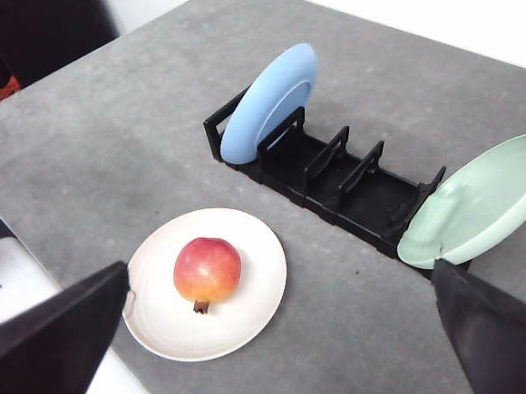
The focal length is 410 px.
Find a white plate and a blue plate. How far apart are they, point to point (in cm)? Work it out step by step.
White plate: at (160, 319), depth: about 48.3 cm
Blue plate: at (282, 90), depth: about 50.8 cm
Offset in the image plane: about 31.0 cm
Depth offset = 50.8 - 48.3 = 2.5 cm
Distance = sqrt(offset in the image plane^2 + depth offset^2) = sqrt(31.0^2 + 2.5^2) = 31.1 cm
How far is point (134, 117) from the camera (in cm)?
74.5
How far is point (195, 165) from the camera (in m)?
0.654
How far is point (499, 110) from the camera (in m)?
0.676
